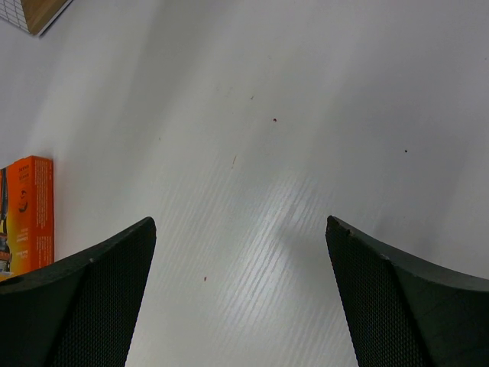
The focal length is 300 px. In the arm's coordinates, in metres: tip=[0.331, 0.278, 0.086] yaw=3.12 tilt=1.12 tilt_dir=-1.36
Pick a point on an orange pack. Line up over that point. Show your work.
Orange pack: at (26, 181)
Spot straight below the gripper: (285, 231)
Error right in the picture ≈ -0.291 m
Error up in the picture ≈ 0.063 m
Picture right, in the arm's axes = (cos(yaw), sin(yaw)) = (cos(3.12), sin(3.12)) = (-1.000, 0.022)
Picture up, in the arm's axes = (-sin(yaw), cos(yaw)) = (-0.022, -1.000)
Move = error right · picture right + error up · picture up = -0.291 · (-1.000, 0.022) + 0.063 · (-0.022, -1.000) = (0.290, -0.069) m
New position = tip + move = (0.331, 0.278) + (0.290, -0.069) = (0.621, 0.209) m
Distance to move = √(0.290² + (-0.069)²) = 0.298 m
Lined up to begin with (within 0.02 m)? 0.298 ≥ 0.02, so no
